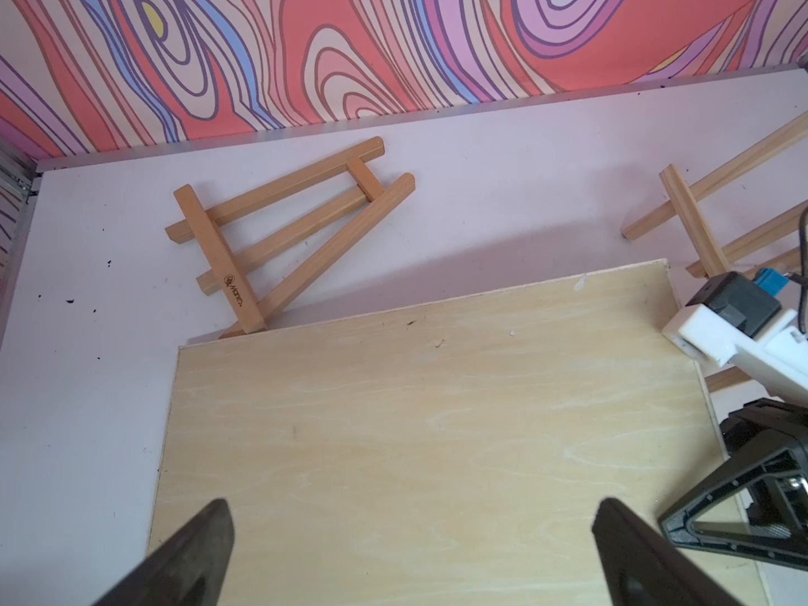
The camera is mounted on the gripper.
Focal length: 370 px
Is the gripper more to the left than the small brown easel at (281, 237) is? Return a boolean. false
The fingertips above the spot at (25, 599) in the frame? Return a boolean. true
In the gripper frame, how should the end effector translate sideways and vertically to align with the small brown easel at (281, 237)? 15.3 centimeters left and 3.7 centimeters down
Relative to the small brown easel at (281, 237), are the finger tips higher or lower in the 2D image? lower
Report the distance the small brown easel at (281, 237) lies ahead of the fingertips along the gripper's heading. 36.6 centimeters
